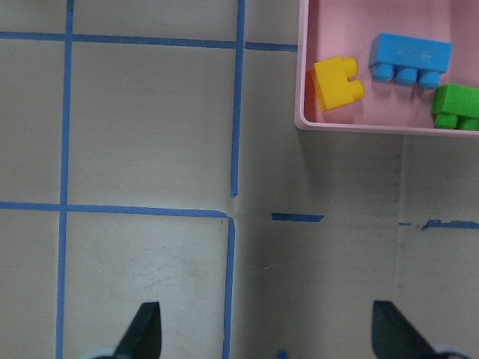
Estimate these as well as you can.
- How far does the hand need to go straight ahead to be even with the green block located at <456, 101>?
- Close to 314 mm.
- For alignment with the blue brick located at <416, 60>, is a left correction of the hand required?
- No.
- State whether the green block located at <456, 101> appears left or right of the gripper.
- It's right for the green block located at <456, 101>.
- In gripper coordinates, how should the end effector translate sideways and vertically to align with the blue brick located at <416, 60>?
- The in-plane displacement from the gripper axis to the blue brick located at <416, 60> amounts to 213 mm right and 181 mm up.
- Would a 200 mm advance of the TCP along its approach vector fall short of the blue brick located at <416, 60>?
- Yes.
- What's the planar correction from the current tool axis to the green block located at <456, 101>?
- It's 269 mm right and 128 mm up in the gripper's frame.
